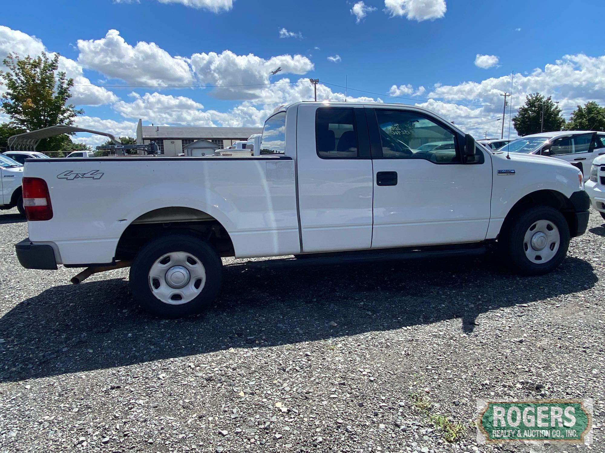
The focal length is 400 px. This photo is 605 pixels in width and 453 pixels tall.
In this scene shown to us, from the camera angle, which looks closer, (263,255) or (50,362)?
(50,362)

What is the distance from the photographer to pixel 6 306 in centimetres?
434

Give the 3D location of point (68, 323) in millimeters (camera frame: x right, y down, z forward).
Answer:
(-2284, 945, 3896)

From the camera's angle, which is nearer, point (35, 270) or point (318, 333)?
point (318, 333)

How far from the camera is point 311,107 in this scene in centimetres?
419

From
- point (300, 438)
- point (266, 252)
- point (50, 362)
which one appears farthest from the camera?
point (266, 252)

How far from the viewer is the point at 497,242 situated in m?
5.01

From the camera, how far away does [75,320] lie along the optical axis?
3959 mm

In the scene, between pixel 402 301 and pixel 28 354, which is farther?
pixel 402 301

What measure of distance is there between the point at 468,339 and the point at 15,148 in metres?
27.4

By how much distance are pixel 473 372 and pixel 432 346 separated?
44 cm

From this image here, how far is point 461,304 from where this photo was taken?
13.6 ft

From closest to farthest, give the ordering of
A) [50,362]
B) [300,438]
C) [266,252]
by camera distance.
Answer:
[300,438], [50,362], [266,252]

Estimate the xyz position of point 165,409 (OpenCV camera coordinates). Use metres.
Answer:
(-0.88, 1.17, 2.56)

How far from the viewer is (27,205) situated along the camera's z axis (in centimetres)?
350

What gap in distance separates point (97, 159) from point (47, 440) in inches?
88.5

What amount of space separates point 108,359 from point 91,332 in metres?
0.62

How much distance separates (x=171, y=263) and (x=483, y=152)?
3.56 m

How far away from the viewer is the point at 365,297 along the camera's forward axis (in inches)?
173

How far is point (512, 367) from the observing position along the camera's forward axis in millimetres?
2951

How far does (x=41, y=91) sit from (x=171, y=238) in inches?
989

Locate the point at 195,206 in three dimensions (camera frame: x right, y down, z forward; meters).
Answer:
(-1.00, -0.19, 3.76)

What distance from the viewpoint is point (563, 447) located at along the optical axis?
7.27ft
